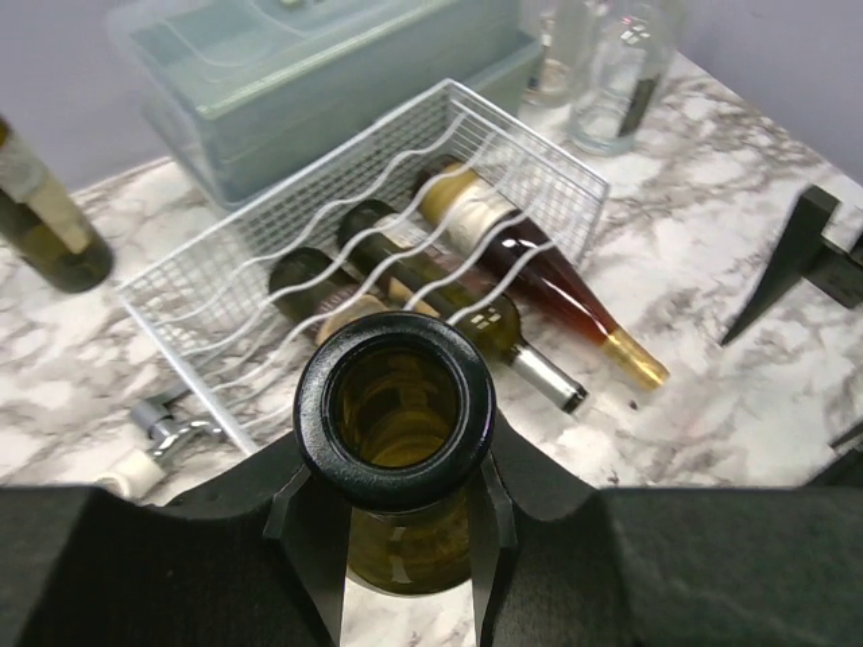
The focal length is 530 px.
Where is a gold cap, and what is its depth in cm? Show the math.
Position in the image: (625, 351)
Edges: (608, 336), (661, 384)
Size in pixels = sqrt((661 - 608)**2 + (384 - 336)**2) = 72 px
Physical size ~ 6.4 cm
Depth = focal length * physical size / size in pixels = 530 * 6.4 / 72 = 47.1 cm
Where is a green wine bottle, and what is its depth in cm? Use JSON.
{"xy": [492, 326], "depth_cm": 48.5}
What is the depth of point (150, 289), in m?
0.58
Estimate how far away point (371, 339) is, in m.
0.09
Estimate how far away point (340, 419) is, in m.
0.09
